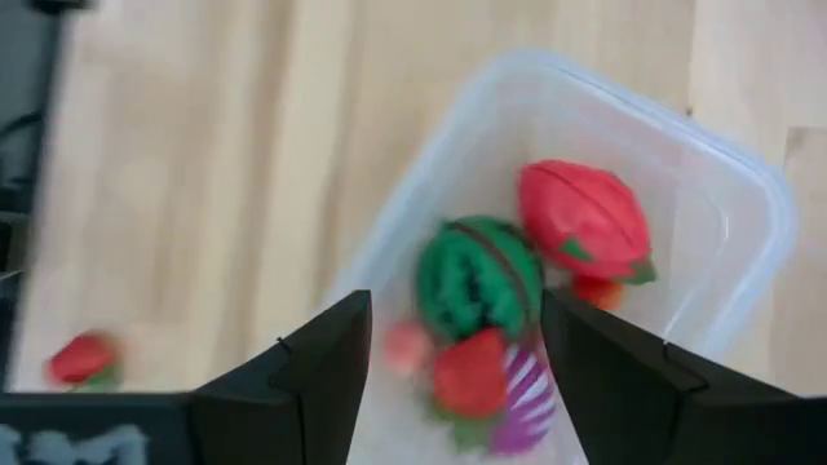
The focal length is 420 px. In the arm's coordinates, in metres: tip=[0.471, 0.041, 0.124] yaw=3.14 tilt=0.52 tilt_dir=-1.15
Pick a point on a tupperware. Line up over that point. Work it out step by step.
Tupperware: at (724, 181)
Spot straight below the gripper: (477, 296)
Offset right in the picture ≈ 0.121 m
Offset up in the picture ≈ 0.058 m
Picture right, in the arm's axes = (cos(yaw), sin(yaw)) = (cos(3.14), sin(3.14)) = (-1.000, 0.002)
Picture up, in the arm's axes = (-sin(yaw), cos(yaw)) = (-0.002, -1.000)
Move = offset right · picture right + offset up · picture up = 0.121 · (-1.000, 0.002) + 0.058 · (-0.002, -1.000) = (-0.121, -0.058) m
Target = tip + move = (0.471, 0.041) + (-0.121, -0.058) = (0.350, -0.017) m
Length of the move = √((-0.121)² + (-0.058)²) = 0.134 m
Lined up already (within 0.02 m)? 0.134 ≥ 0.02, so no
